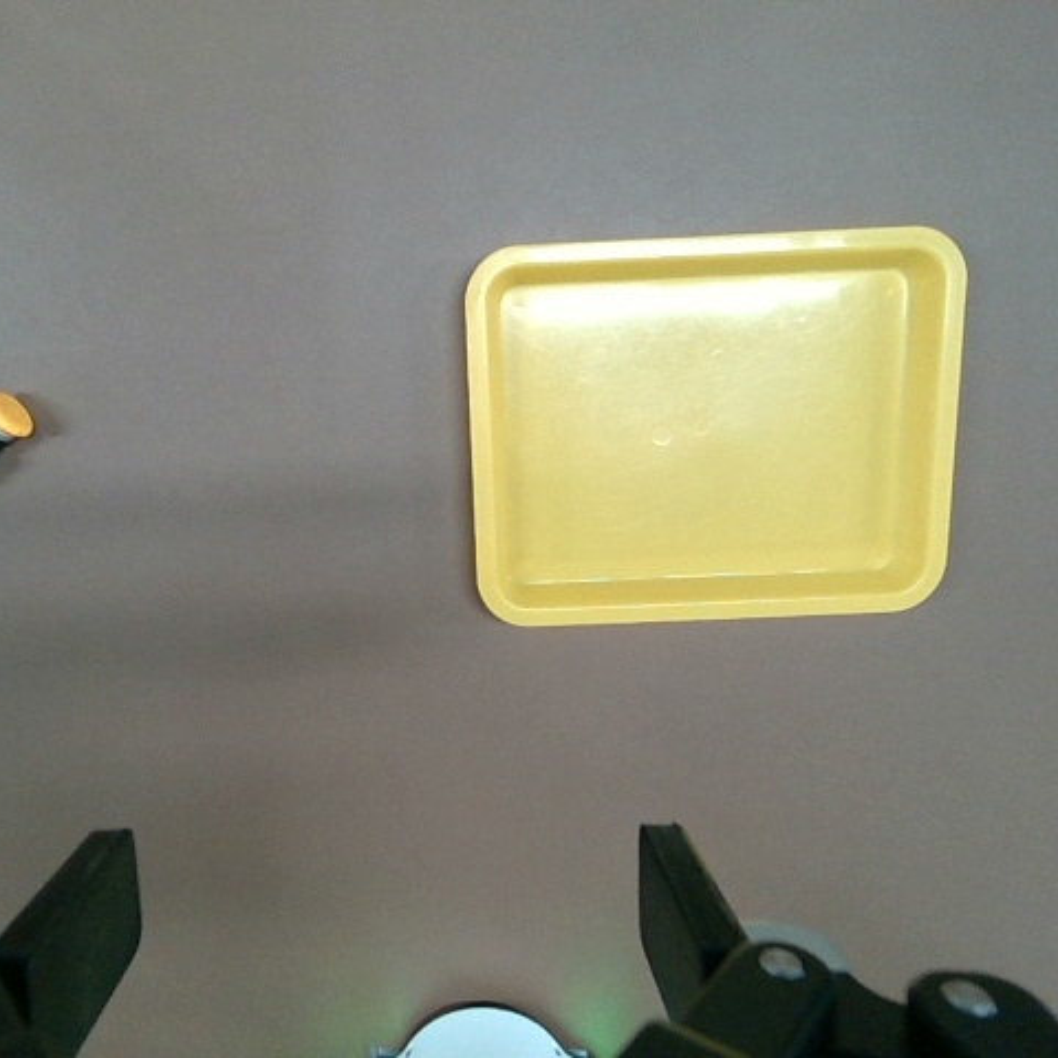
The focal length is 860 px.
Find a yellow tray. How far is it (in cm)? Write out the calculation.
Position in the image: (713, 419)
Edges: (473, 437), (955, 416)
Apparent span = sqrt((955 - 473)**2 + (437 - 416)**2) = 482 px
Real span ~ 32.9 cm
Depth = focal length * real span / apparent span = 860 * 32.9 / 482 = 58.7 cm
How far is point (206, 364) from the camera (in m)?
0.612
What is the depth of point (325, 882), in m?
0.696
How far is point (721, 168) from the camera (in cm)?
57.4
